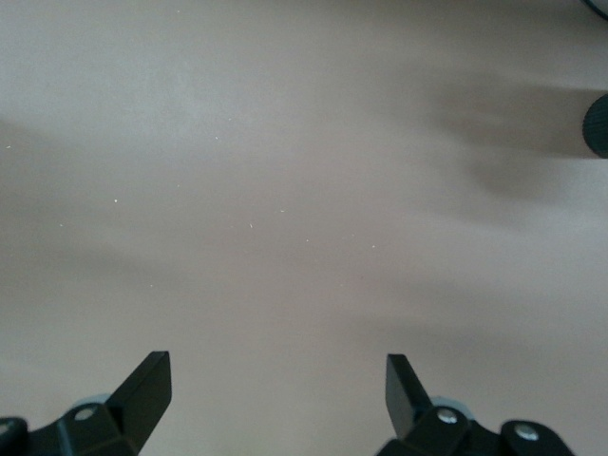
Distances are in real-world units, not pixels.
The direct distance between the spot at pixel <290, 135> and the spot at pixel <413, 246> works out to twenty-five centimetres.
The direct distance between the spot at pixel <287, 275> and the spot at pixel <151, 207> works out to twenty-four centimetres.
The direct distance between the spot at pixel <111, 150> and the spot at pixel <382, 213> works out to forty-three centimetres.
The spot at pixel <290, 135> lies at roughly fifty-five centimetres from the camera.
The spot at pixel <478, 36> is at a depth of fifty-two centimetres.
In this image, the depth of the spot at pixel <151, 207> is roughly fifty-eight centimetres.
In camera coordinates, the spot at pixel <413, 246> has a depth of fifty-seven centimetres.
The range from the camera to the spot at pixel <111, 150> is fifty-seven centimetres.
